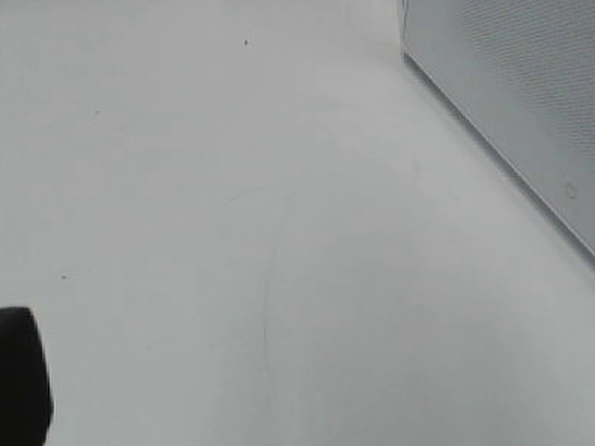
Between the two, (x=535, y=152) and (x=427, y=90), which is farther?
(x=427, y=90)

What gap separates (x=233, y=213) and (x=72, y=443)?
15.9 centimetres

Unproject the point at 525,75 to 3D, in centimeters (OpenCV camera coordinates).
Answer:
(13.0, -8.4, 41.7)

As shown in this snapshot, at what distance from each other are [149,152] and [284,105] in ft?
0.322

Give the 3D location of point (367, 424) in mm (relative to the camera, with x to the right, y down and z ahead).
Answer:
(35, 102, 375)

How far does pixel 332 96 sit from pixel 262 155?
0.241 ft

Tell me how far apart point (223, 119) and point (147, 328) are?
0.165 m

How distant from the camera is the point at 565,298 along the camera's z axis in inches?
16.42

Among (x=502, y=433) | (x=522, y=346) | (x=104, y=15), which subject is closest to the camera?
(x=502, y=433)

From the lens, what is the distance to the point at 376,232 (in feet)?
1.473

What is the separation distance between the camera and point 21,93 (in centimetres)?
52.9

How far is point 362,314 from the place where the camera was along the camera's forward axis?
414 millimetres

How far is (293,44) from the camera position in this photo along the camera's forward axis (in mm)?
558

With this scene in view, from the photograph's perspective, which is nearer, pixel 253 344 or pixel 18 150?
pixel 253 344

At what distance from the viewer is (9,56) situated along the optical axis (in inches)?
21.79

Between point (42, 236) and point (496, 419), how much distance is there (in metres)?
0.279

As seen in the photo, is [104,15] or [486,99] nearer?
[486,99]

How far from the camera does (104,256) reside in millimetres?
443

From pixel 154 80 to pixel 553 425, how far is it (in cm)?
34.9

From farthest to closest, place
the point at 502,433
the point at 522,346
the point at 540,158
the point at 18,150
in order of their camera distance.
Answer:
the point at 18,150 > the point at 540,158 > the point at 522,346 > the point at 502,433

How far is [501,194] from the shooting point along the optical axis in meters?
0.465

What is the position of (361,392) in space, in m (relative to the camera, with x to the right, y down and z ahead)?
(0.033, 0.088, 0.385)

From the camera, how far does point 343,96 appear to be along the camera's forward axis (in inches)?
20.54
